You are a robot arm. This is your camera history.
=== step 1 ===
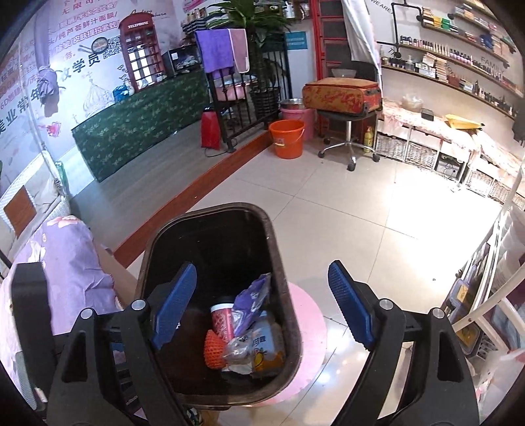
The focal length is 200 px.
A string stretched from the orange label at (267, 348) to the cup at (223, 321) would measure 14 cm.
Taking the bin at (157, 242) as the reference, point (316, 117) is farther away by 145 cm.
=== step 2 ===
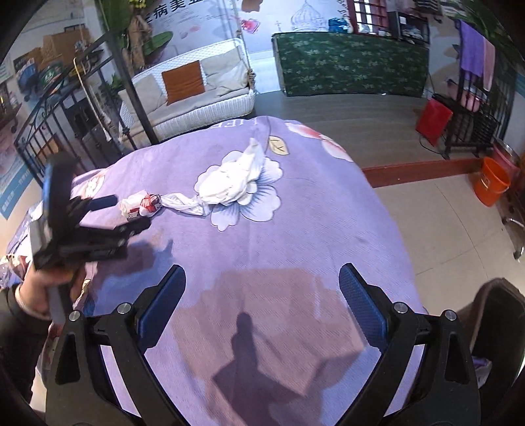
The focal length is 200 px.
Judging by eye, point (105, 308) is 19 cm from the camera.
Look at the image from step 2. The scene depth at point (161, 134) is 126 cm.
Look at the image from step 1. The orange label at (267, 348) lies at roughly 30 cm from the camera.
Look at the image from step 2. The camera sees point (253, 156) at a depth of 29 cm.
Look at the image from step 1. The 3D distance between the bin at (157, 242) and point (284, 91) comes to 220 cm.
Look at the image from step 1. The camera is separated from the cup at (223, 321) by 40 cm.
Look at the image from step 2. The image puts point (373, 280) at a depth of 15 cm.
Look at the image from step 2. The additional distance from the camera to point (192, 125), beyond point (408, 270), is 111 cm.
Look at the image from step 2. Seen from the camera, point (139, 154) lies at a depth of 41 cm.
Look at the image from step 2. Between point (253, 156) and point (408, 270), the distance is 25 cm.
